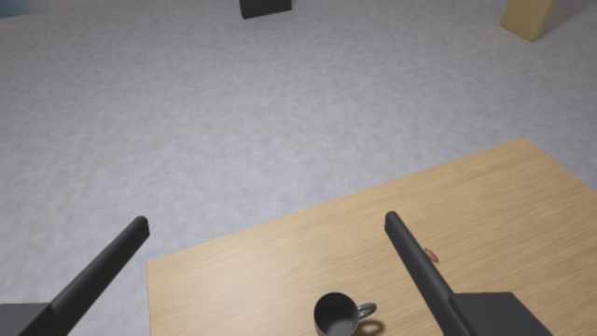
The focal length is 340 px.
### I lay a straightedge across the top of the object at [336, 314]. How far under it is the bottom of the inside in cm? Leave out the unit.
5.9

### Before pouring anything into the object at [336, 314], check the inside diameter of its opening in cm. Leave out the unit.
7.0

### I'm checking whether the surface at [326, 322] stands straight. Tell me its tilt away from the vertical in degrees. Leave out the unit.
90

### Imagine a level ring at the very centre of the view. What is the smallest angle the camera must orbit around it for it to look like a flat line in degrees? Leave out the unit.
47

